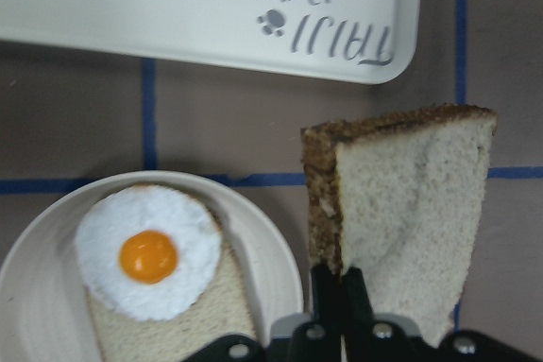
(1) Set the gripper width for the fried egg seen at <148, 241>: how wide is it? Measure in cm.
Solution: That'd be about 9.3 cm.
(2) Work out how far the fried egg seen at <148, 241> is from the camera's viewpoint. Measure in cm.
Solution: About 28.7 cm.
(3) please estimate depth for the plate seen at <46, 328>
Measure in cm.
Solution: The depth is 29.6 cm.
